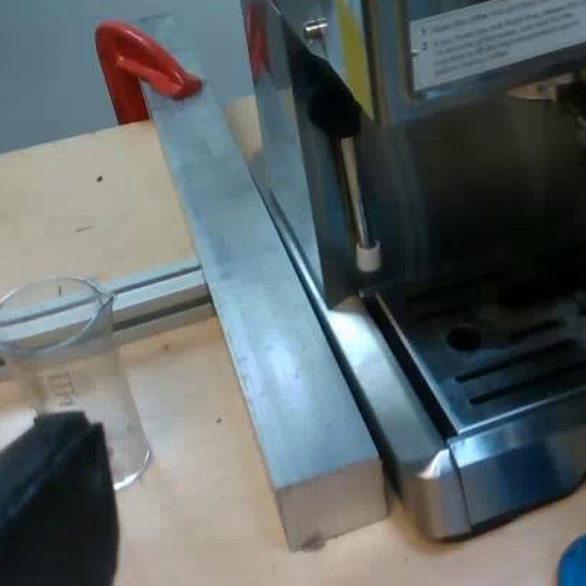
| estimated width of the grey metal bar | 5.0 cm |
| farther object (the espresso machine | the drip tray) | The drip tray |
